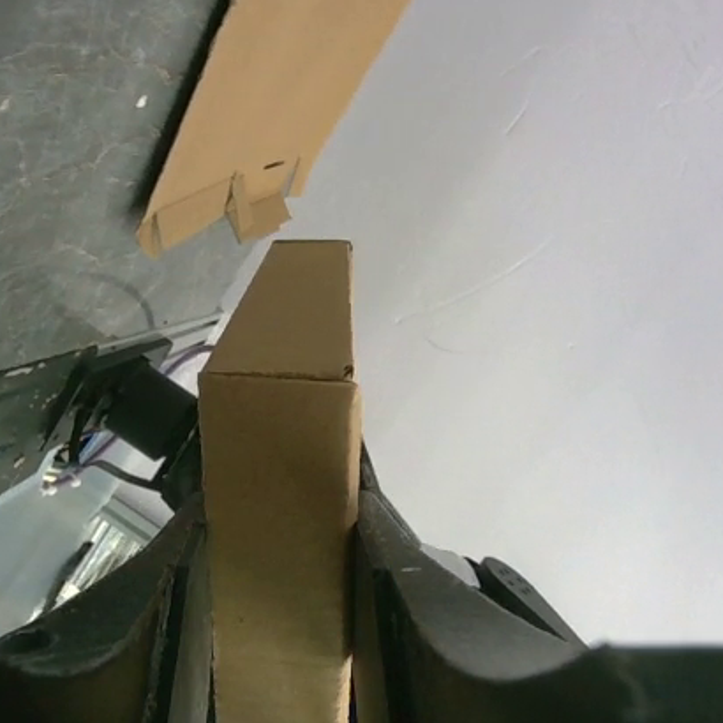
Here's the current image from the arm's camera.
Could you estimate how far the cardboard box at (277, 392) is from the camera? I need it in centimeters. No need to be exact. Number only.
11
